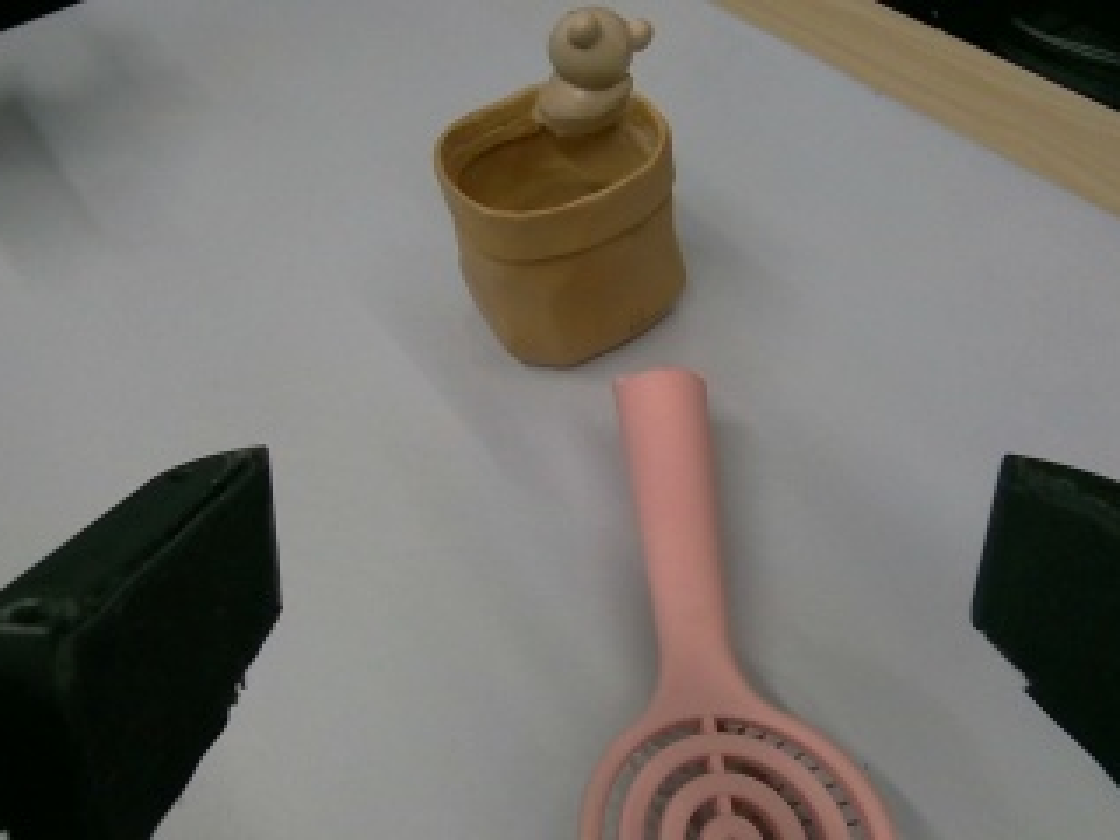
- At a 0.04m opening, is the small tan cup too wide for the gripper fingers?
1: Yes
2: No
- 1
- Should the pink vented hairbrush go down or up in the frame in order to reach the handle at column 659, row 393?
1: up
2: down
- 1
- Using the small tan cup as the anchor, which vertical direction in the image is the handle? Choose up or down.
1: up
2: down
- 2
